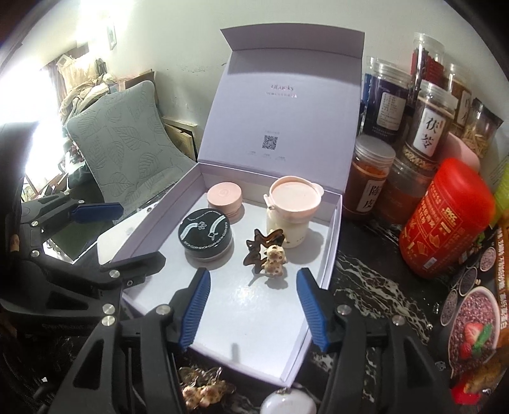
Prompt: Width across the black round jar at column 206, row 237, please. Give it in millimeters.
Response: 64 mm

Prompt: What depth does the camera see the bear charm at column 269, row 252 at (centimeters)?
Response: 19.0 cm

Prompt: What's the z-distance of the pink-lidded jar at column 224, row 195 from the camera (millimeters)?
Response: 272 mm

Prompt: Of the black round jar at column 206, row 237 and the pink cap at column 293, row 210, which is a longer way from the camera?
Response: the black round jar

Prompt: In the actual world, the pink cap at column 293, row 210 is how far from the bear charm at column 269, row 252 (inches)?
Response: 1.9 in

